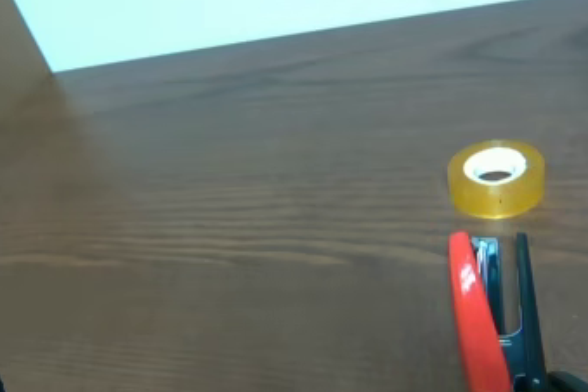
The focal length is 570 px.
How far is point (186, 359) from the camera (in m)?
0.311
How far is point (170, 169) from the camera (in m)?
0.476
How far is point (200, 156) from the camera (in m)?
0.478
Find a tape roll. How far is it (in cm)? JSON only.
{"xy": [496, 169], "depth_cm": 34.2}
